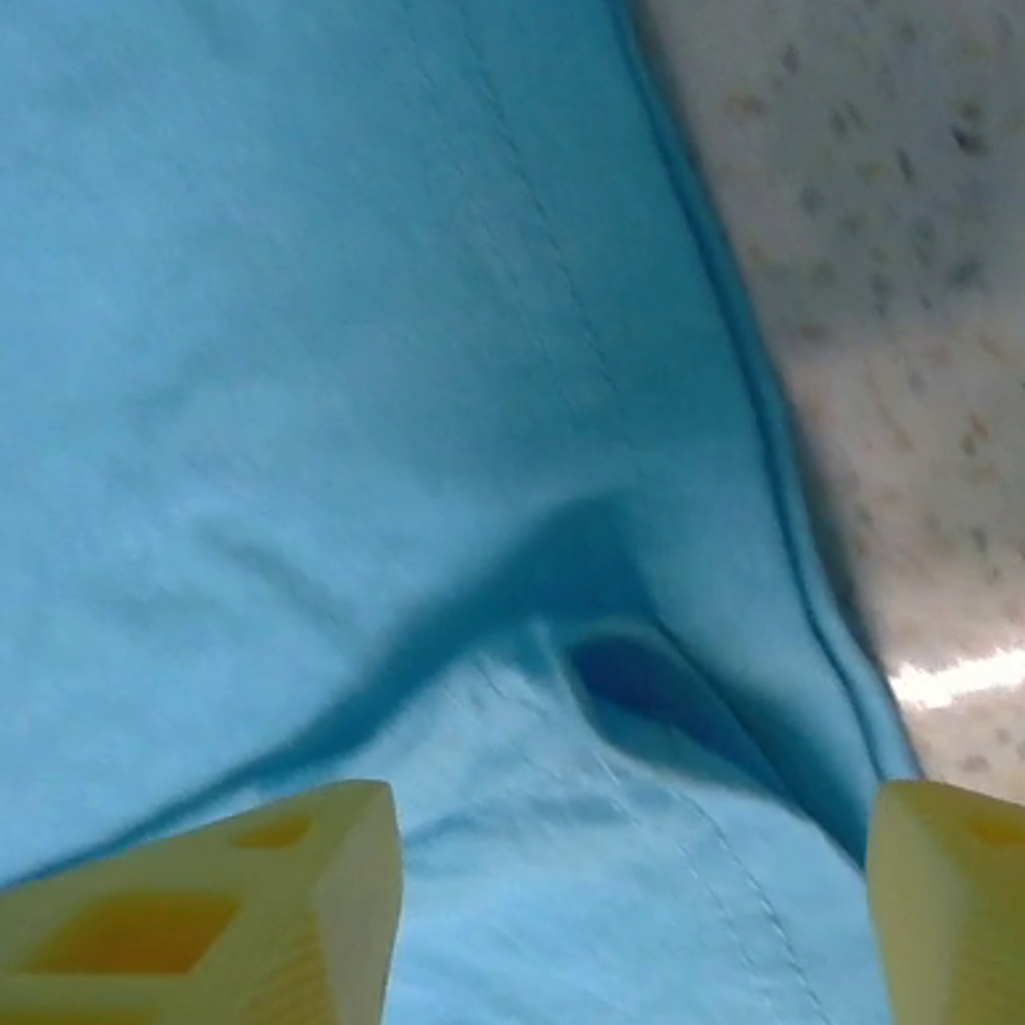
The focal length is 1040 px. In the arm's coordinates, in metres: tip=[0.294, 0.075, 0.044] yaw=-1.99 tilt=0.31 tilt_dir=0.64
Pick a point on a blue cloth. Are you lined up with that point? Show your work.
Blue cloth: at (276, 410)
Going straight down, the gripper lands at: (709, 647)
Gap right in the picture ~ -0.057 m
Gap up in the picture ~ 0.026 m
Picture right, in the arm's axes = (cos(yaw), sin(yaw)) = (cos(-1.99), sin(-1.99)) = (-0.407, -0.913)
Picture up, in the arm's axes = (-sin(yaw), cos(yaw)) = (0.913, -0.407)
Move = gap right * picture right + gap up * picture up = -0.057 * (-0.407, -0.913) + 0.026 * (0.913, -0.407) = (0.047, 0.041) m
New position = tip + move = (0.294, 0.075) + (0.047, 0.041) = (0.341, 0.116) m
Distance to move = sqrt(0.047**2 + 0.041**2) = 0.062 m
Lined up (within 0.02 m)? 0.062 >= 0.02, so no
